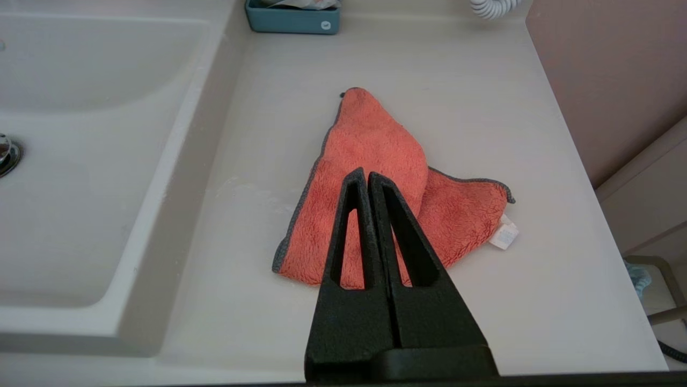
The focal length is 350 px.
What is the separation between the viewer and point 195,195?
300 mm

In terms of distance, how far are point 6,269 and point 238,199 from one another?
0.245 metres

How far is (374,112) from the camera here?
334 mm

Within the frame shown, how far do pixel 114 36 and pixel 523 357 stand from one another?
0.493 m

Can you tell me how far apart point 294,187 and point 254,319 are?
118mm

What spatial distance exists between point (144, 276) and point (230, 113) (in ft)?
0.622

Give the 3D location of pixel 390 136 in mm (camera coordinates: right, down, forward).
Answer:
(40, -51, 302)

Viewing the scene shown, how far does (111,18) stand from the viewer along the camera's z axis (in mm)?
357

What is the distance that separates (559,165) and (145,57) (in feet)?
1.476

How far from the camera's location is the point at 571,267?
0.288 m

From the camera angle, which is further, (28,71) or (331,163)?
(28,71)

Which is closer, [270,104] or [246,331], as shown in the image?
[246,331]

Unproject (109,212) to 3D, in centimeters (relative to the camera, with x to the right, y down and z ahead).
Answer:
(-24.3, 1.8, 35.3)

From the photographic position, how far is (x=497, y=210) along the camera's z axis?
0.280 meters

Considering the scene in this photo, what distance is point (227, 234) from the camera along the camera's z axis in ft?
0.981

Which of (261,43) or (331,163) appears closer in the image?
(331,163)

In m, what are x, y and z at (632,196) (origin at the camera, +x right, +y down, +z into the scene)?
(0.474, 0.002, 0.564)

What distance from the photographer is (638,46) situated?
438 millimetres

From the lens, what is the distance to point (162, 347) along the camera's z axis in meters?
0.257

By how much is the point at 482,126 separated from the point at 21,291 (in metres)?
0.466

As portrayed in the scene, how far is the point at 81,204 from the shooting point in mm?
369
